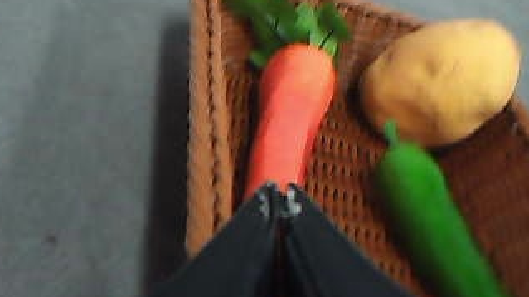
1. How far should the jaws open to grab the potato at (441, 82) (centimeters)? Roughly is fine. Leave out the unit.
6
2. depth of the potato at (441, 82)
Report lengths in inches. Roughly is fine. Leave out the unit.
15
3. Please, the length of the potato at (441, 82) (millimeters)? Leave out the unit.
92
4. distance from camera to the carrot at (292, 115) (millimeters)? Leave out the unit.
352
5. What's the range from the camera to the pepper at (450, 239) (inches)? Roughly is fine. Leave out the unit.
13
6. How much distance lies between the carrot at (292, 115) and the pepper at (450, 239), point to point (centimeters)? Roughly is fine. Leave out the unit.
9
